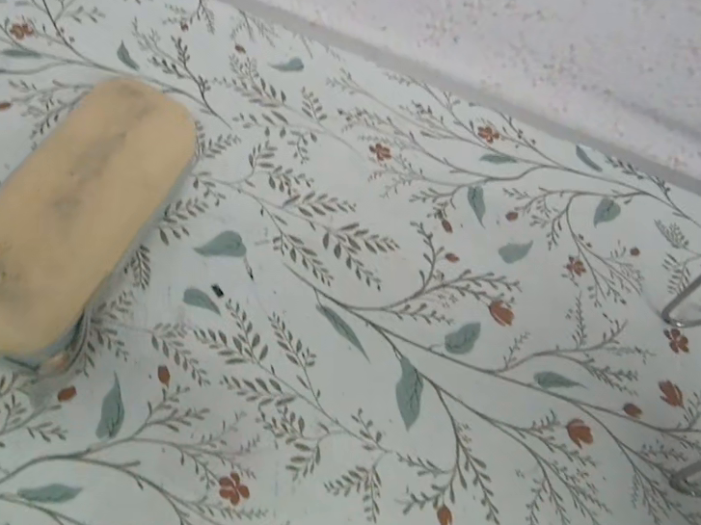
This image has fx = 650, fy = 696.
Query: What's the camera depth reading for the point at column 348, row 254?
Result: Roughly 40.5 cm
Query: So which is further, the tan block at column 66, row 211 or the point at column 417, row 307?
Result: The point at column 417, row 307
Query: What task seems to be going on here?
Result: It isn't clear from this photo, which just shows a few objects lying on a patterned surface.
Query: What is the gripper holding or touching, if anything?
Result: No gripper can be clearly made out in the photo, so I can't see it holding anything.
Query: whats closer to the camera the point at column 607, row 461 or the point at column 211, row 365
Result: The point at column 211, row 365
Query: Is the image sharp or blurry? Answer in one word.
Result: Blurry
